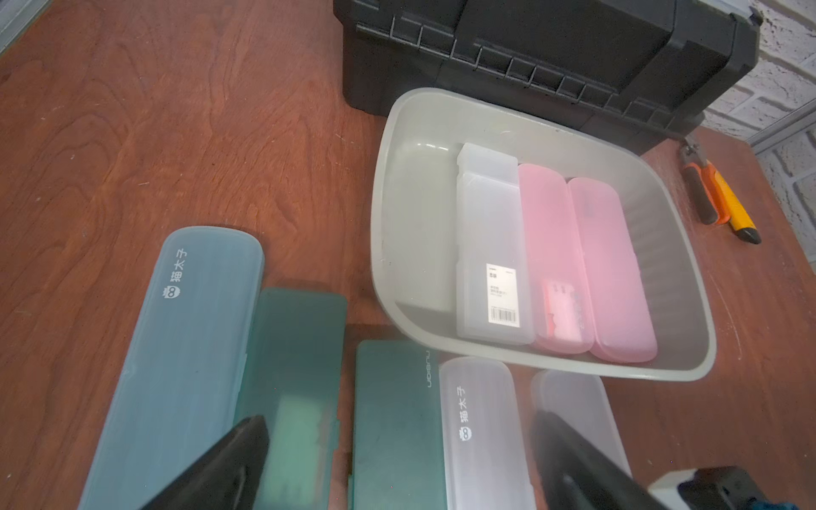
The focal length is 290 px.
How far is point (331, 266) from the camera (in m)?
0.272
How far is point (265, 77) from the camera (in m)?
0.335
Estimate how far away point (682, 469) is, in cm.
28.8
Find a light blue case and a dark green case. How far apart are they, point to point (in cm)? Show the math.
Light blue case: at (171, 411), depth ≈ 19.3 cm
Dark green case: at (398, 470), depth ≈ 20.5 cm
Gap across the image ≈ 16.0 cm
Depth gap = 20.5 - 19.3 = 1.2 cm
Total distance = sqrt(gap across the image^2 + depth gap^2) = sqrt(16.0^2 + 1.2^2) = 16.0 cm
